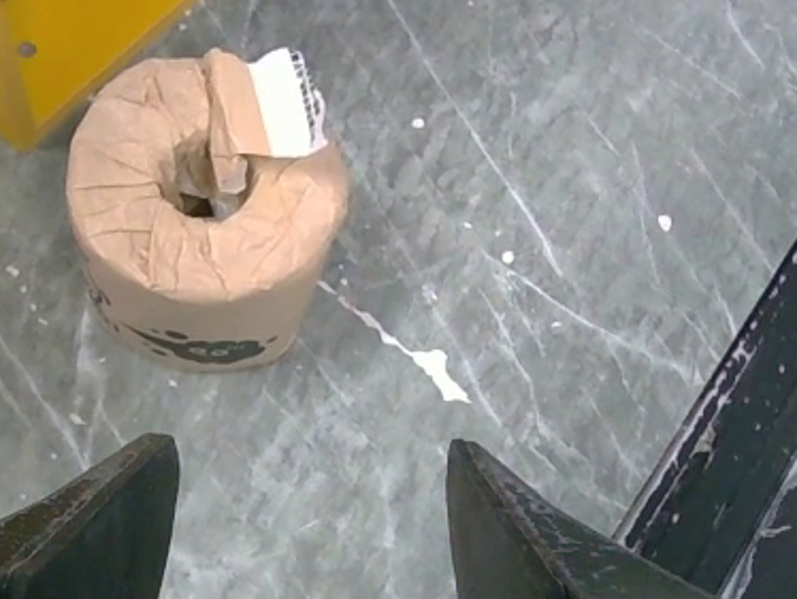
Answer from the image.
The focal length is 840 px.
true width of the tan roll at (205,293) ... 4.1 inches.
camera-to-tan roll at (205,293) distance ... 12.4 inches.
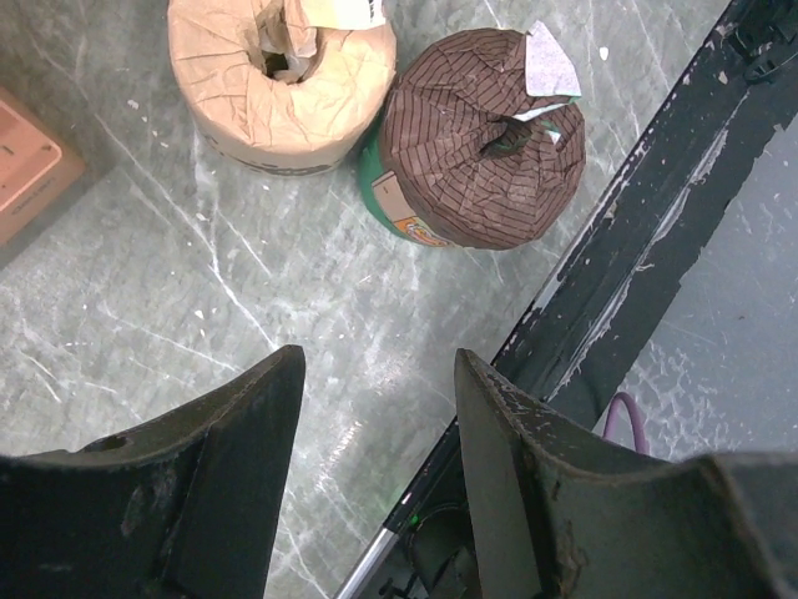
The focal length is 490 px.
true width of the brown roll at (486,175) ... 3.5 inches.
camera-to-brown roll at (486,175) distance ... 10.0 inches.
